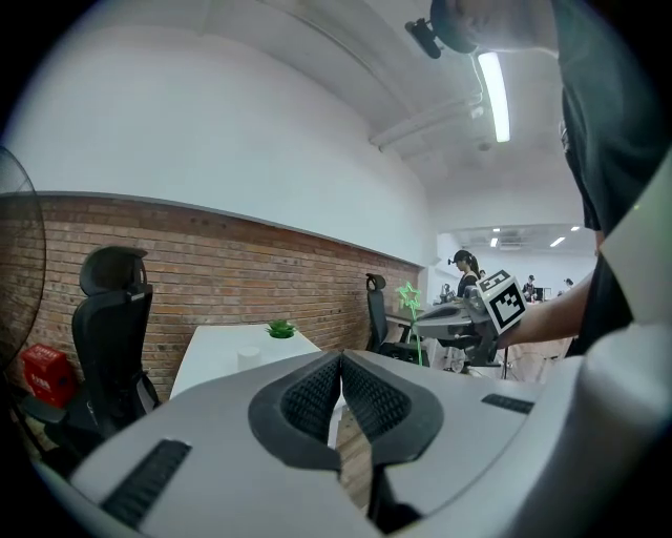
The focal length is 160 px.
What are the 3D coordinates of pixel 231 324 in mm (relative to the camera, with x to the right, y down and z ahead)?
(-687, 350, 877)

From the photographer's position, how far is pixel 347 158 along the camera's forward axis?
4.499ft

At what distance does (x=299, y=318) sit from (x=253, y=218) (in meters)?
0.816

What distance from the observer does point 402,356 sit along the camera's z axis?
1.155 meters

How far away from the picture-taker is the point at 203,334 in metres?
0.657

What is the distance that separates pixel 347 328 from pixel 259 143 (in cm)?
174.7

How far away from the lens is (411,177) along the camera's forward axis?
239.0 centimetres

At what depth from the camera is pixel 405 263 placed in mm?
2436

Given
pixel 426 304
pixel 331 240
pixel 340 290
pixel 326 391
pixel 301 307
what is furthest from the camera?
pixel 426 304

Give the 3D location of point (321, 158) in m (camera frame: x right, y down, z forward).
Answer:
(-0.141, -0.943, 1.173)

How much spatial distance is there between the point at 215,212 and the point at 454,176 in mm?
3796

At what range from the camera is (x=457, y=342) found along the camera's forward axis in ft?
0.748

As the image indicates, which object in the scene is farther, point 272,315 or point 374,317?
point 374,317

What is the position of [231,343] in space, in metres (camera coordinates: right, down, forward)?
(-0.526, 0.361, 0.653)

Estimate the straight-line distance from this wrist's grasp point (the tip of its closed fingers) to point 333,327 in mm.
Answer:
1435

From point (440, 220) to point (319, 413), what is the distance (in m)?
3.451

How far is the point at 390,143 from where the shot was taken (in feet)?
5.367

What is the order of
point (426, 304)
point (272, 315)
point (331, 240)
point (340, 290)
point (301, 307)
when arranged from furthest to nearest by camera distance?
point (426, 304) → point (340, 290) → point (331, 240) → point (301, 307) → point (272, 315)

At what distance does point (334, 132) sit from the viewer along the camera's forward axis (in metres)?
1.257

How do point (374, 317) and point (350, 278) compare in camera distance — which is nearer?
point (374, 317)

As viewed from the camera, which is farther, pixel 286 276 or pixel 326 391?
pixel 286 276

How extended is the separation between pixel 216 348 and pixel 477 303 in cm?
91.3

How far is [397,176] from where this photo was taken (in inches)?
80.38

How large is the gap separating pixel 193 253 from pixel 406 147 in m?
2.885

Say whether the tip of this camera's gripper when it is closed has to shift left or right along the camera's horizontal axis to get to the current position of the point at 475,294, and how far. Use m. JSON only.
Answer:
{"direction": "right", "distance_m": 0.234}

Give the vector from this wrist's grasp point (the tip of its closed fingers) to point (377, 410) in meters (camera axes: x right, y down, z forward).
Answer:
(0.012, 0.018, -0.047)

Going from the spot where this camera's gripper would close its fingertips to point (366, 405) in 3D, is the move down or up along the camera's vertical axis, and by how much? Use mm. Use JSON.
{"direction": "down", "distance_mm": 22}
